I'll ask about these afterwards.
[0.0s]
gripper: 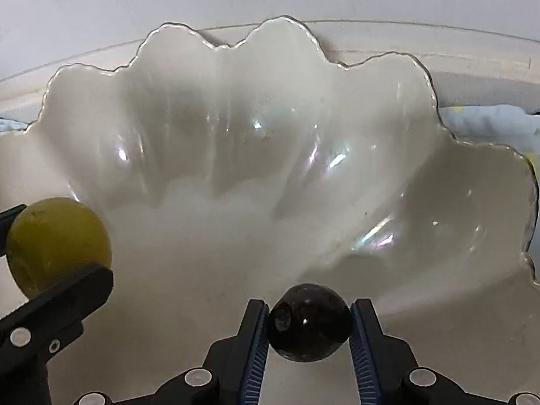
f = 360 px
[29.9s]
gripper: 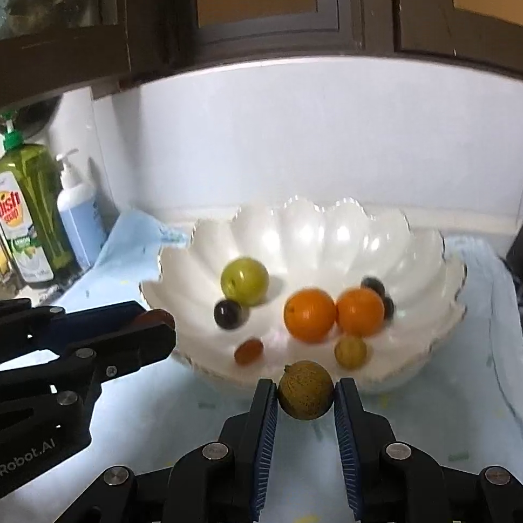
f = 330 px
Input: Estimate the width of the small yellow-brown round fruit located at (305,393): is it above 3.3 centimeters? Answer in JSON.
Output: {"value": false}
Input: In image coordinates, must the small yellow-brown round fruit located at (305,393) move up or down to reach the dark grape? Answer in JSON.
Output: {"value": "up"}
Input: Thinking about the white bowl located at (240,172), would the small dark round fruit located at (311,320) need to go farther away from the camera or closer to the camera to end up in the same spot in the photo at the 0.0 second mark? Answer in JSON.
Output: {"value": "farther"}
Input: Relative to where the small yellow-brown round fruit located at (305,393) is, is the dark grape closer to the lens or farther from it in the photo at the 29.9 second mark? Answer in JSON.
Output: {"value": "farther"}
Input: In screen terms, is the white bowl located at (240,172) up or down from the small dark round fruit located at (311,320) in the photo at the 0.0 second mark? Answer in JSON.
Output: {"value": "up"}
